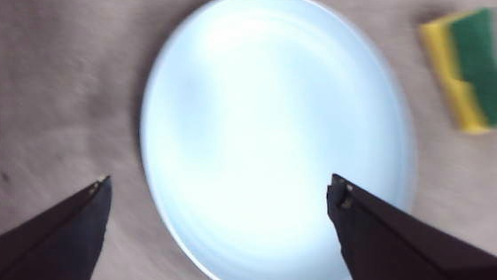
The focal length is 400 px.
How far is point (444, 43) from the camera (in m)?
0.367
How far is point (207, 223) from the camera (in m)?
0.254
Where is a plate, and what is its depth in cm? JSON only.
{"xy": [276, 143], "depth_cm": 28.8}
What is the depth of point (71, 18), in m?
0.253
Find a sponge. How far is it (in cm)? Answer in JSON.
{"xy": [465, 67], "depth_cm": 36.1}
